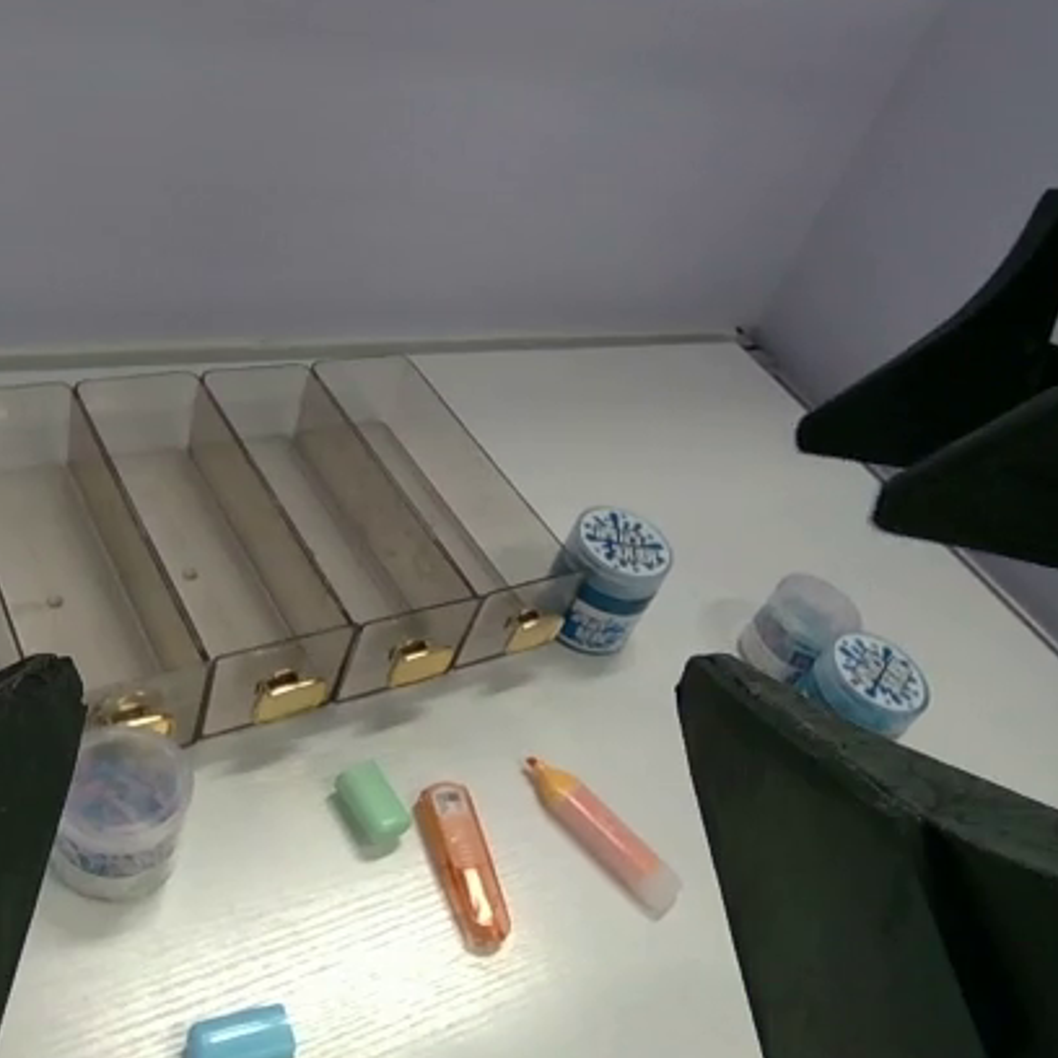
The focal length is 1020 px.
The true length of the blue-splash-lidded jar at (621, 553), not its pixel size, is 3.5 inches.
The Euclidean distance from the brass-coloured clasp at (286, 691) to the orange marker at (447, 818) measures 4.0 inches.
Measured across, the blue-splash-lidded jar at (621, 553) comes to 2.1 inches.
